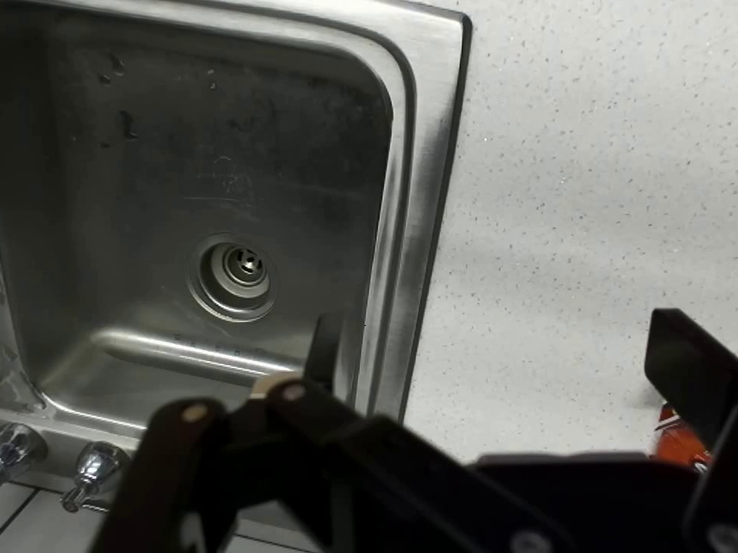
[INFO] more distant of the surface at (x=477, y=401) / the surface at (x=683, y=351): the surface at (x=477, y=401)
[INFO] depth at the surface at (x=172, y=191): 0.629 meters
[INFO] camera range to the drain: 0.710 meters
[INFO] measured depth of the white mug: not in view
